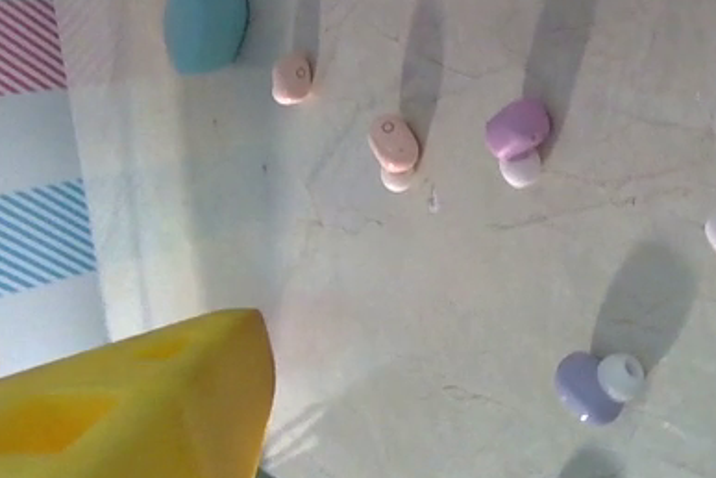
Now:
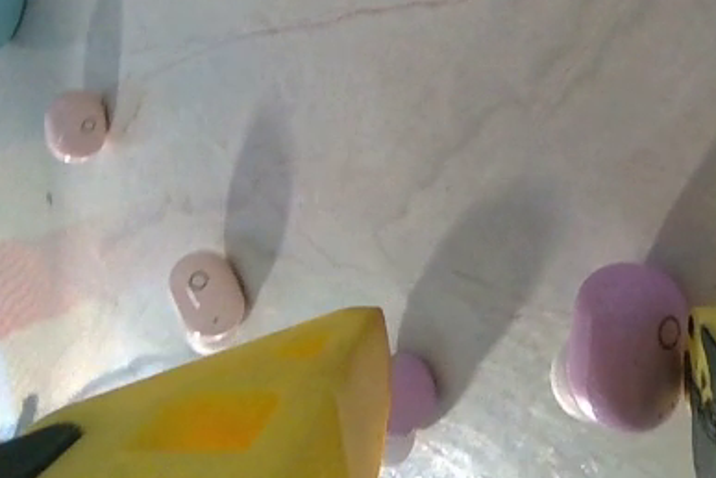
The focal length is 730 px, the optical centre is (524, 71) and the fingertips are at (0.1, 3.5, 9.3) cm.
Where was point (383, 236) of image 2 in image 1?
[505, 37]
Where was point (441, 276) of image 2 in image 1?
[543, 39]
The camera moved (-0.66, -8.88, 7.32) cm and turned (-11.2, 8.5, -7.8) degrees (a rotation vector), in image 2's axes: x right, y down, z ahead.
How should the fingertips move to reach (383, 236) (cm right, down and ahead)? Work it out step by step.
Same point in image 1: (505, 37)
Lens distortion: small
With the camera's turn undone = (505, 37) rotated by (11.2, -8.5, 7.8) degrees = (408, -121)
Disparity in y = -121 - 236 = -357 px
Pixels from centre = -121 - 71 = -192 px
Depth = (focal length * move down - pixels from centre * move ahead) / disparity = (730 * (-8.88) - (-192) * 7.32) / (-357) = (-6482.4 - (-1405.44)) / (-357) = -5076.96 / (-357) = 14.2 cm
Right of the camera = (x - centre x) * depth / focal length = (383 - 524) * 14.2 / 730 = -2.7 cm
Down from the camera = (y - centre y) * depth / focal length = (236 - 71) * 14.2 / 730 = 3.2 cm
Offset = (right, down, depth) - fingertips = (-2.7, 3.2, 14.2) - (0.1, 3.5, 9.3) = (-2.8, -0.3, 4.9) cm
Would closing now pinch that exact spot? no
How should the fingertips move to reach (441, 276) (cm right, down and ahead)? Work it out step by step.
Same point in image 1: (543, 39)
Lens distortion: small
With the camera's turn undone = (543, 39) rotated by (11.2, -8.5, 7.8) degrees = (448, -112)
Disparity in y = -112 - 276 = -388 px
Pixels from centre = -112 - 71 = -183 px
Depth = (focal length * move down - pixels from centre * move ahead) / disparity = (730 * (-8.88) - (-183) * 7.32) / (-388) = (-6482.4 - (-1339.56)) / (-388) = -5142.84 / (-388) = 13.3 cm
Right of the camera = (x - centre x) * depth / focal length = (441 - 524) * 13.3 / 730 = -1.5 cm
Down from the camera = (y - centre y) * depth / focal length = (276 - 71) * 13.3 / 730 = 3.7 cm
Offset = (right, down, depth) - fingertips = (-1.5, 3.7, 13.3) - (0.1, 3.5, 9.3) = (-1.6, 0.2, 4.0) cm
Would closing now pinch that exact spot? no
